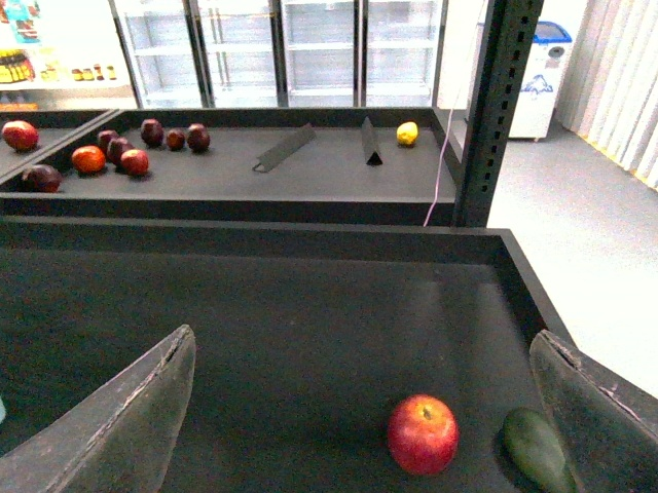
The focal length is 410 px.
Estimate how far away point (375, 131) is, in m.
1.471
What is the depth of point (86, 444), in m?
0.063
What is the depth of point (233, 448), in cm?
49.8
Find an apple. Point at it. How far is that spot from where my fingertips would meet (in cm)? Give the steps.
Where the fingertips would meet: at (361, 343), depth ~ 10.0 cm
Apple: at (424, 431), depth ~ 44.7 cm
Forward = object depth - fingertip depth = 44.7 - 10.0 = 34.7 cm
Right of the fingertips ~ 9.6 cm
Down from the fingertips ~ 17.6 cm
Distance = sqrt(forward**2 + right**2 + down**2) = sqrt(34.7**2 + 9.6**2 + 17.6**2) = 40.1 cm
